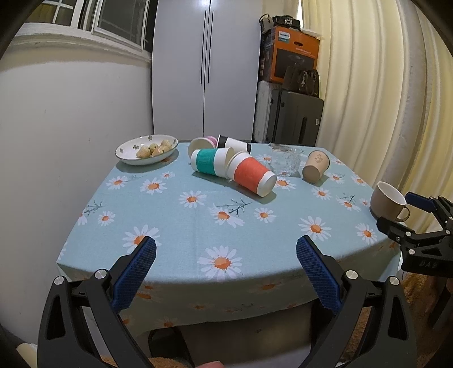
If you extend the line from the teal-banded cup at column 211, row 161 through the brown paper cup at column 318, row 161 beyond the brown paper cup at column 318, row 161, does it keep heading right or left horizontally? -> right
After a horizontal mirror of the image, is the brown paper cup at column 318, row 161 found to the left or right of the teal-banded cup at column 211, row 161? -> left
